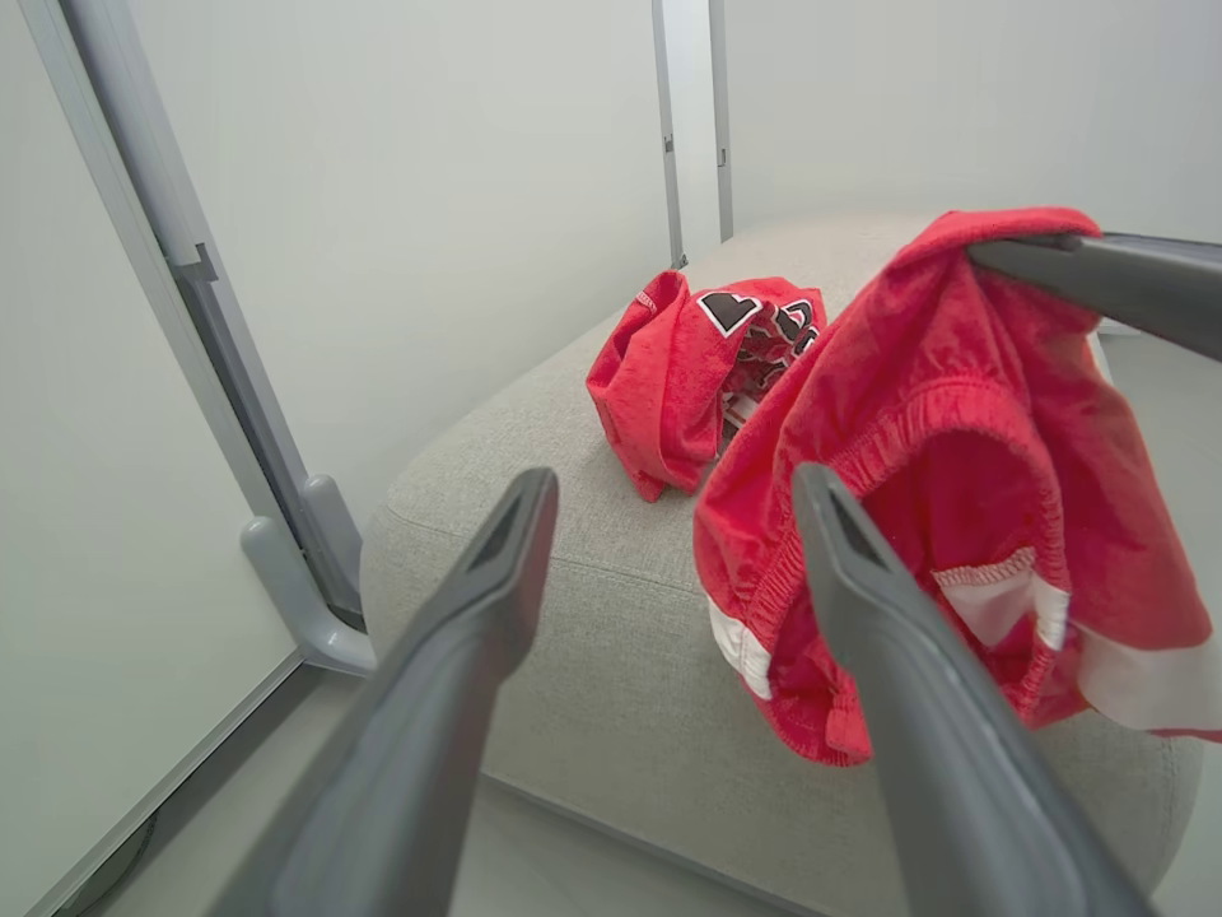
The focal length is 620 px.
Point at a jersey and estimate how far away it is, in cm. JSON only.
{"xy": [693, 369], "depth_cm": 36.5}
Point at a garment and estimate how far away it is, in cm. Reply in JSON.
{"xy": [960, 510], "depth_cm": 19.2}
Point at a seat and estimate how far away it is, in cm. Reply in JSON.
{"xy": [591, 638], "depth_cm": 37.3}
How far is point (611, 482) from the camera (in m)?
0.419
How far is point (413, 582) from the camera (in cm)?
43.4
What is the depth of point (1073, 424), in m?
0.178
